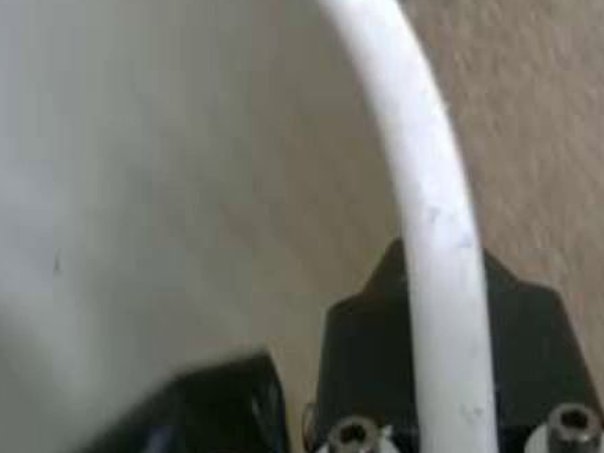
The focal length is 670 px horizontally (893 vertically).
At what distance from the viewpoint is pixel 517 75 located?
400 mm

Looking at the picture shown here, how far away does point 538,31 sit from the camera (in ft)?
1.323

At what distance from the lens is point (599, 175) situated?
357 millimetres

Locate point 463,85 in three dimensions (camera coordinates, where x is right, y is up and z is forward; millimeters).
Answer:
(103, 67, 418)

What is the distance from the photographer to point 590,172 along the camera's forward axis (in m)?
0.359

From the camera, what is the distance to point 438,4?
44.5 cm

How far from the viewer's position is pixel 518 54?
1.325 feet

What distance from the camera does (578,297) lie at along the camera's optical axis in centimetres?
34.3

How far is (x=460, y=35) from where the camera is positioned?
1.408 ft

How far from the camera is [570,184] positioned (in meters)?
0.363
